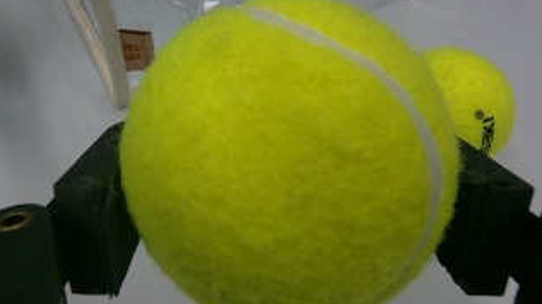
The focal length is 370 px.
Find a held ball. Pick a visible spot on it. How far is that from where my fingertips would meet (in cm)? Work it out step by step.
Where the fingertips would meet: pixel (271, 140), depth ≈ 11.2 cm
Held ball: pixel (481, 106), depth ≈ 16.6 cm
Ahead = object depth − fingertip depth = 16.6 − 11.2 = 5.4 cm
Right of the fingertips ≈ 9.8 cm
Down from the fingertips ≈ -1.2 cm
Total distance = √(ahead² + right² + down²) = √(5.4² + 9.8² + (-1.2)²) = 11.3 cm
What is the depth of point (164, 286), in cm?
18.0
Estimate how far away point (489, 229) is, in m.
0.070
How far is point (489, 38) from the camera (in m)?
0.276
